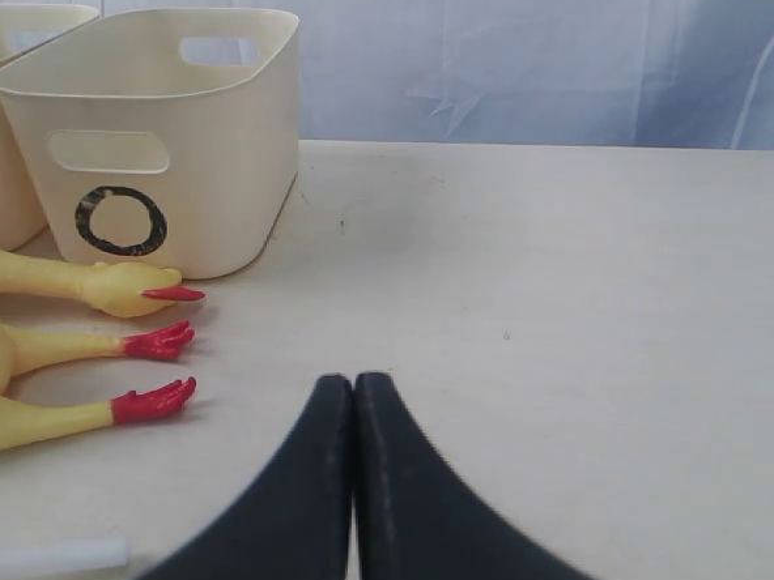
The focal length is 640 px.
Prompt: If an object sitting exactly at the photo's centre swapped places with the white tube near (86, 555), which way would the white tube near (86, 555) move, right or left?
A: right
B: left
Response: A: right

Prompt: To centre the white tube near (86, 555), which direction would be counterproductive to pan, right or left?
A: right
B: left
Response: A: right

